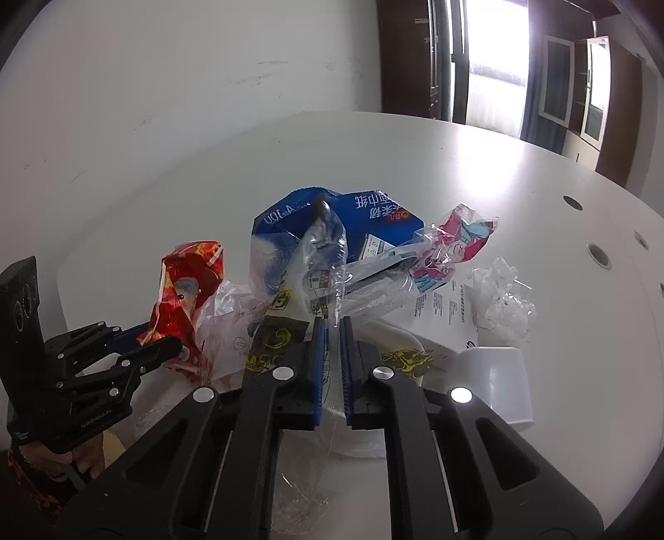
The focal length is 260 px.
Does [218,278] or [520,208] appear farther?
[520,208]

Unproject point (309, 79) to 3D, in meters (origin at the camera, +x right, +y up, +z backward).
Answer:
(-0.109, 0.956, -1.078)

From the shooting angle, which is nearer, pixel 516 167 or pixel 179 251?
pixel 179 251

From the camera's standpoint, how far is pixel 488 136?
0.686 m

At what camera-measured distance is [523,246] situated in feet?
0.952

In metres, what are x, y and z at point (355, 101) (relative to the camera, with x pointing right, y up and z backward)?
(0.179, 1.158, -1.570)

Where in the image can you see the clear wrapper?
(324, 266)

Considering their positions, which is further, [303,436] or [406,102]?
[406,102]

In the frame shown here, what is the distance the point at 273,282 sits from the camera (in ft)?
0.548

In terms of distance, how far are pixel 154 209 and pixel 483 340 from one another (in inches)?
24.83

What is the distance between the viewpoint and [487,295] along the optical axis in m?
0.191

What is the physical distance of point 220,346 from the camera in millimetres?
158

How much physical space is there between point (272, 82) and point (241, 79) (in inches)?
7.23

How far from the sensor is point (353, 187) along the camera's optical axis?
1.416 feet

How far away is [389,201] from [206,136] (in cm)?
80.2

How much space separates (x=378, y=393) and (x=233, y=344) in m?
0.117

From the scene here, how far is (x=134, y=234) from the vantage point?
1.320ft

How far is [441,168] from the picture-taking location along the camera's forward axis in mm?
477
